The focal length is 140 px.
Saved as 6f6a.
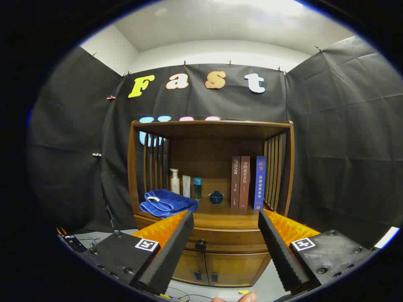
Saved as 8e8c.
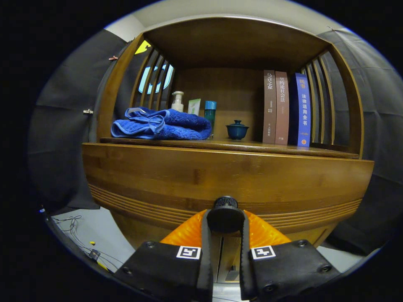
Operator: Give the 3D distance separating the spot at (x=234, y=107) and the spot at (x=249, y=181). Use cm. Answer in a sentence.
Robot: A straight line from the spot at (x=234, y=107) to the spot at (x=249, y=181) would be 43.0 cm long.
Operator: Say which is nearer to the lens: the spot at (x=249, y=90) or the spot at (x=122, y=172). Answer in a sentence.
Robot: Of the spot at (x=249, y=90) and the spot at (x=122, y=172), the camera is closer to the spot at (x=122, y=172).
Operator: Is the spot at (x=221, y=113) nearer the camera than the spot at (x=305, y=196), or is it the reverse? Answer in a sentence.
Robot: When the spot at (x=221, y=113) and the spot at (x=305, y=196) are compared by distance to the camera, the closer is the spot at (x=305, y=196).
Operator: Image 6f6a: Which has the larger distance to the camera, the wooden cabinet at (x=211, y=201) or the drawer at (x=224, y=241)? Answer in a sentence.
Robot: Between the wooden cabinet at (x=211, y=201) and the drawer at (x=224, y=241), the greater distance from the camera belongs to the wooden cabinet.
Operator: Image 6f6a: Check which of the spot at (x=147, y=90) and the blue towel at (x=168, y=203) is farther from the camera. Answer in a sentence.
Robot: Checking the spot at (x=147, y=90) against the blue towel at (x=168, y=203), the farther from the camera turns out to be the spot at (x=147, y=90).
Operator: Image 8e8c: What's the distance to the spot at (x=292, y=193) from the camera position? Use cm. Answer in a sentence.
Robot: Looking through the camera, the spot at (x=292, y=193) is about 14.8 cm away.
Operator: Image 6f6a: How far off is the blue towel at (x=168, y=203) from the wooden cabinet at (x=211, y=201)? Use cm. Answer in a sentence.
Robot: Between the wooden cabinet at (x=211, y=201) and the blue towel at (x=168, y=203), the distance is 23.6 cm.
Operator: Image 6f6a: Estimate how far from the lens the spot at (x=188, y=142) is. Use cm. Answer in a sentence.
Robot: Judging by eye, the spot at (x=188, y=142) is 77.9 cm from the camera.
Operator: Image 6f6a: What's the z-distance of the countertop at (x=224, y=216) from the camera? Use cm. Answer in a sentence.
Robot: The countertop at (x=224, y=216) sits 47.5 cm from the camera.
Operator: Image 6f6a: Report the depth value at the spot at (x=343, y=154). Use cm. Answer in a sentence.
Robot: Judging by eye, the spot at (x=343, y=154) is 46.7 cm from the camera.
